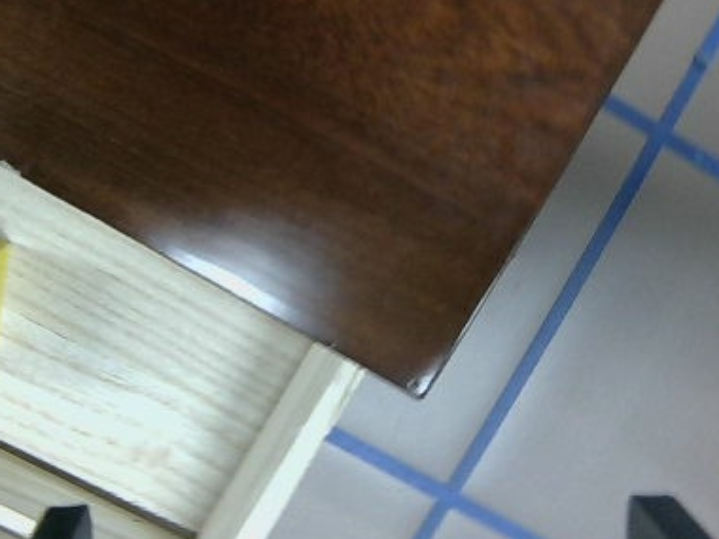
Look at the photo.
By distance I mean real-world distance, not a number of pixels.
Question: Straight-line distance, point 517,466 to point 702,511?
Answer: About 12.5cm

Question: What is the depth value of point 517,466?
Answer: About 54.0cm

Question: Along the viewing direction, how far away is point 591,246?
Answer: About 51.4cm

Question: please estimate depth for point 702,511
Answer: About 57.1cm

